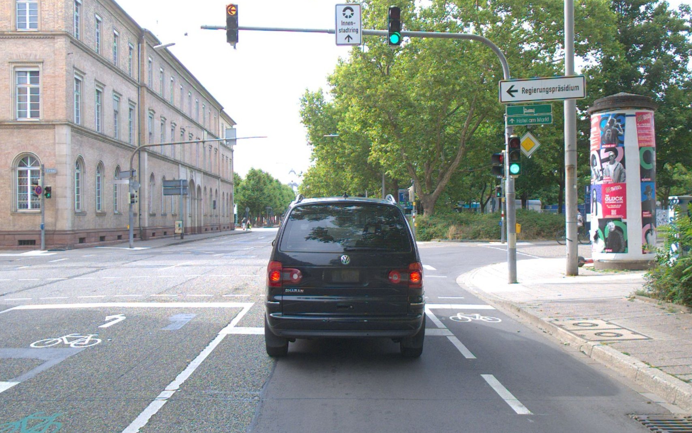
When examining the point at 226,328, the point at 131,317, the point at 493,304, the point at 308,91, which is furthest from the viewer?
the point at 308,91

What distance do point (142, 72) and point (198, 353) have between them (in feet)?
133

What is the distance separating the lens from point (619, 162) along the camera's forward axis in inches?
635

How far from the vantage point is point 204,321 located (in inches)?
377

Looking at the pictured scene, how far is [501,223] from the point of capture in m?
34.7

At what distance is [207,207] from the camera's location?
66742 mm

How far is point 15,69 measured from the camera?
32032 millimetres

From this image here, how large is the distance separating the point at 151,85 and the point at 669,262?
4306 centimetres

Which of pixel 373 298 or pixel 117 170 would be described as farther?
pixel 117 170

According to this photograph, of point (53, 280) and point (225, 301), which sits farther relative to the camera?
point (53, 280)

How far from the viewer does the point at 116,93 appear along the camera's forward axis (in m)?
39.4

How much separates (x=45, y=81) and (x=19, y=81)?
1.45 meters

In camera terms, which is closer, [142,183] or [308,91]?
[142,183]

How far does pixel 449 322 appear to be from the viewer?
9731 mm

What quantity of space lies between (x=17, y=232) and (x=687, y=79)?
122 ft

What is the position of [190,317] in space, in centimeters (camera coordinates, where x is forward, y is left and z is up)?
(987, 235, -145)

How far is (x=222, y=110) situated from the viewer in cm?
7499

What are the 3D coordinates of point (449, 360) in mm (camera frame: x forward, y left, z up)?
(7076, -1120, -1482)

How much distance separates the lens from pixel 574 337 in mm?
8309

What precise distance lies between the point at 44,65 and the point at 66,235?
803 centimetres

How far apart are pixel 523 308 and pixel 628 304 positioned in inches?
62.8

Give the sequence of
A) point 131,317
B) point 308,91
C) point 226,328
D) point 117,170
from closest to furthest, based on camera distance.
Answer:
point 226,328 < point 131,317 < point 117,170 < point 308,91

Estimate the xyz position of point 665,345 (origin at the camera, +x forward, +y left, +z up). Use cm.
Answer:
(727, -353, -136)
